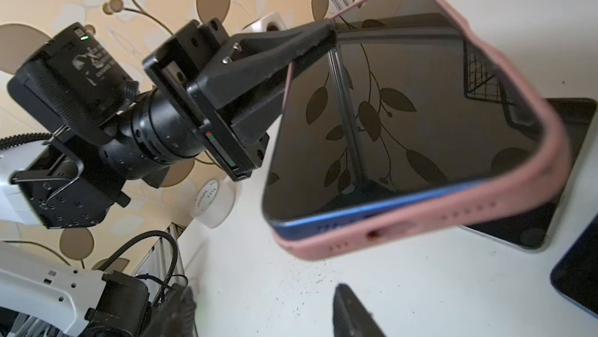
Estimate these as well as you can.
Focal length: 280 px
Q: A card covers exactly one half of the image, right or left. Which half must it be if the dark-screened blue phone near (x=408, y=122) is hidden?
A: Right.
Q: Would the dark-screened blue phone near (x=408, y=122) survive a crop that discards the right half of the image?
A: No.
